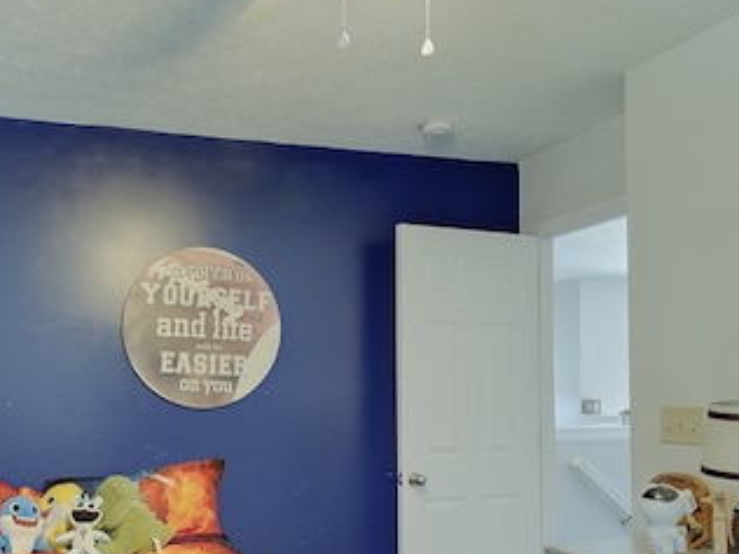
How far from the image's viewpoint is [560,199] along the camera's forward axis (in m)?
3.56

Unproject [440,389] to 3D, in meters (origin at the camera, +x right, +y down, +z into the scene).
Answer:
(0.30, 0.50, 3.31)

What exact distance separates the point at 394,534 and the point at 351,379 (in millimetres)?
725

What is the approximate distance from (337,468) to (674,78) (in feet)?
6.25

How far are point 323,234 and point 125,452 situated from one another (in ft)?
4.25

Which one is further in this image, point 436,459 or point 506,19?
point 436,459

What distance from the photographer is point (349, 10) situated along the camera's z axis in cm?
226

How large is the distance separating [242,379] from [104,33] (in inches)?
57.8

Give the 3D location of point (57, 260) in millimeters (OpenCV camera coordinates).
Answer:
(-1251, -70, 2872)

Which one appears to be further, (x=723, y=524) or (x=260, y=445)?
(x=260, y=445)

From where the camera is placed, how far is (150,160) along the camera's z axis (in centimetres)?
310

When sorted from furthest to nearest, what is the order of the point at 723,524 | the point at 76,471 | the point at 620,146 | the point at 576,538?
the point at 576,538 > the point at 620,146 > the point at 76,471 > the point at 723,524

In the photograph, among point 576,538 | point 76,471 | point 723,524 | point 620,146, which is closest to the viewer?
point 723,524

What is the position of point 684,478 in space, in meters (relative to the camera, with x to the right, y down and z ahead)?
(0.92, 0.61, 2.36)

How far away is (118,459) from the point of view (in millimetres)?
2834

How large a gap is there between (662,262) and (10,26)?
7.11ft

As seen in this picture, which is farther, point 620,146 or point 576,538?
point 576,538

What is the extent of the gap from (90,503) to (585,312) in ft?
15.0

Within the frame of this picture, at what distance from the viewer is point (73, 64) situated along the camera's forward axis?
8.06 feet

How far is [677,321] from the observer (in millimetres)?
2583

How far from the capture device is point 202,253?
3128mm

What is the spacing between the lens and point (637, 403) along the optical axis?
8.84 feet

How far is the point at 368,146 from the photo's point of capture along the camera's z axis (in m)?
3.48
